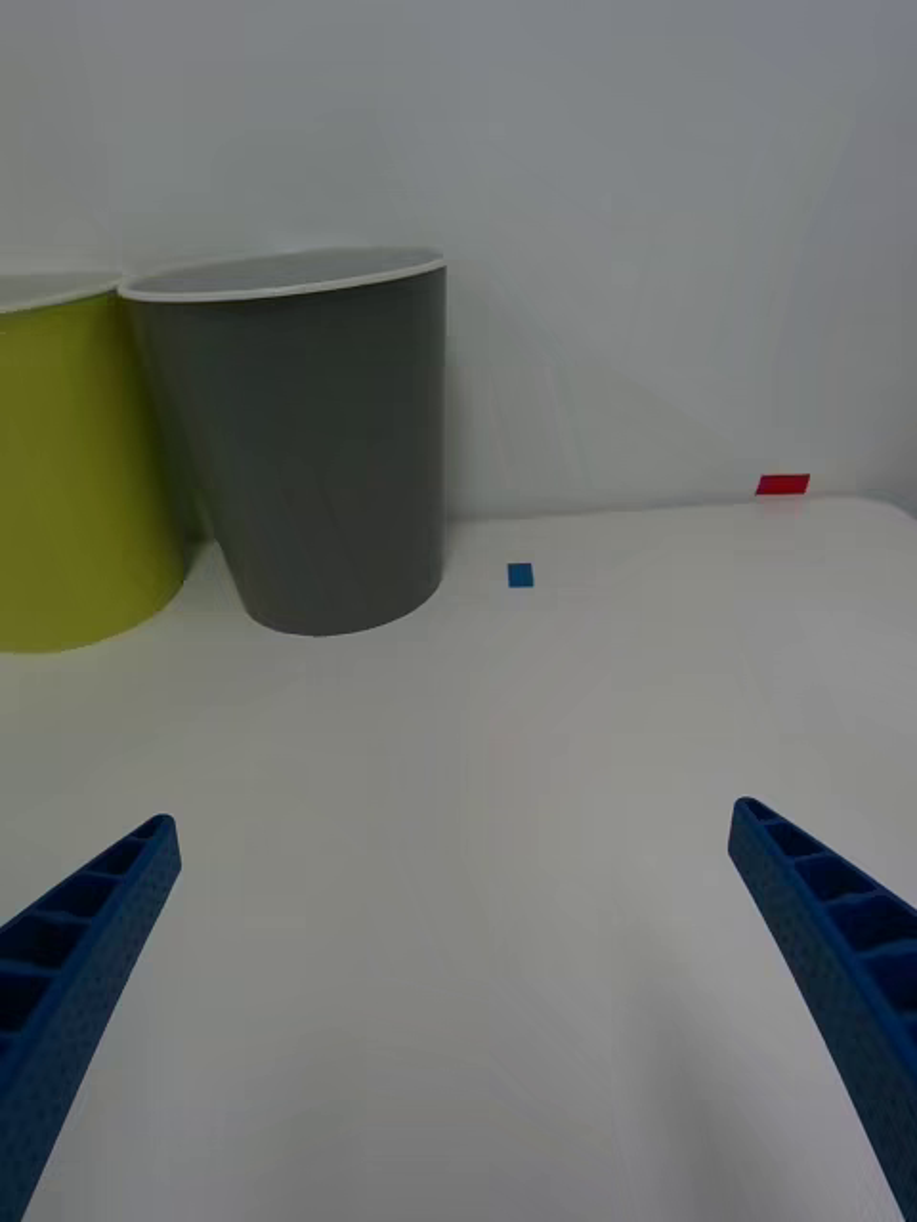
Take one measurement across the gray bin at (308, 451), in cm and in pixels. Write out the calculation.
True size ≈ 29.4 cm
Edge pixels: (280, 254), (313, 634)
Size in pixels = √((313 - 280)² + (634 - 254)²) = 381 px
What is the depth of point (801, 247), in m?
0.53
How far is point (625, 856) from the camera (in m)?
0.34
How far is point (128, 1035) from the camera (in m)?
0.31
